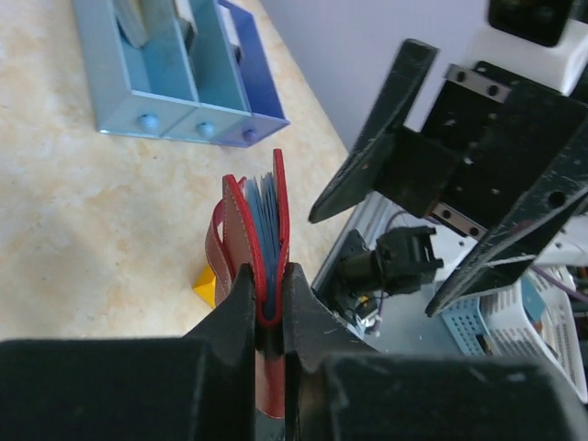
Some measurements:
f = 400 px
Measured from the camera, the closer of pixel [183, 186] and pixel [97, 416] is pixel [97, 416].
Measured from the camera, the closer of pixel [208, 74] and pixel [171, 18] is pixel [171, 18].
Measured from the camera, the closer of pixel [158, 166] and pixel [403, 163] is pixel [403, 163].
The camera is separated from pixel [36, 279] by 11.8 inches.
